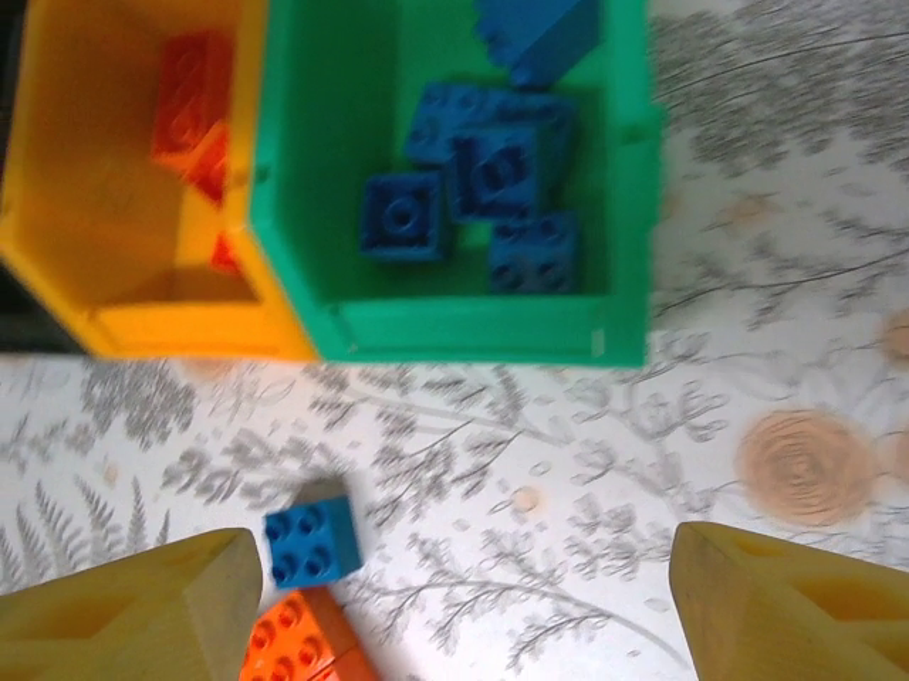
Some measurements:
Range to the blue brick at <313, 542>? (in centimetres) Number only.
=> 22.2
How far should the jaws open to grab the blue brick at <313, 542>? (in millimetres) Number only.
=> 36
